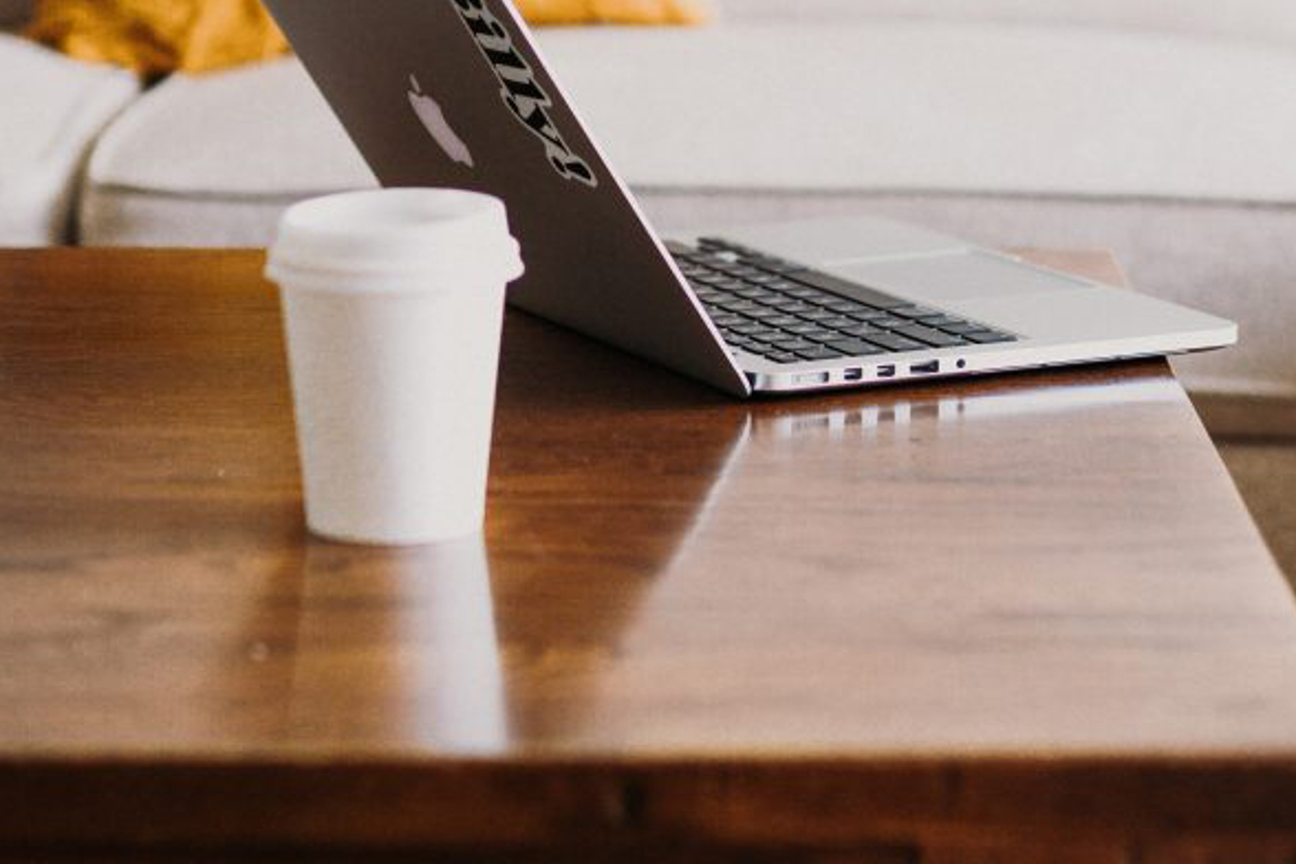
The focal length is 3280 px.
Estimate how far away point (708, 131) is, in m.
1.889
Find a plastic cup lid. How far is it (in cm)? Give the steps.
Location: (393, 241)
Endpoints: (272, 243), (512, 236)
Apparent size = √((512 − 272)² + (243 − 236)²) = 240 px
True size ≈ 8.1 cm
Distance from the camera = focal length × true size / apparent size = 3280 × 8.1 / 240 = 110.7 cm
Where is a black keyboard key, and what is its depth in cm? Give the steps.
Location: (845, 289)
Endpoints: (792, 274), (902, 303)
Apparent size = √((902 − 792)² + (303 − 274)²) = 114 px
True size ≈ 5.0 cm
Distance from the camera = focal length × true size / apparent size = 3280 × 5.0 / 114 = 143.9 cm
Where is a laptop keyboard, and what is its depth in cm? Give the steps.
Location: (812, 309)
Endpoints: (675, 261), (1014, 336)
Apparent size = √((1014 − 675)² + (336 − 261)²) = 347 px
True size ≈ 14.8 cm
Distance from the camera = focal length × true size / apparent size = 3280 × 14.8 / 347 = 139.9 cm
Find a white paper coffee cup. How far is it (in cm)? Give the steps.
Location: (395, 355)
Endpoints: (391, 541), (395, 188)
Apparent size = √((395 − 391)² + (541 − 188)²) = 353 px
True size ≈ 12.0 cm
Distance from the camera = focal length × true size / apparent size = 3280 × 12.0 / 353 = 111.5 cm
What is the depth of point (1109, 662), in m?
1.039
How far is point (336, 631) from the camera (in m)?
1.067
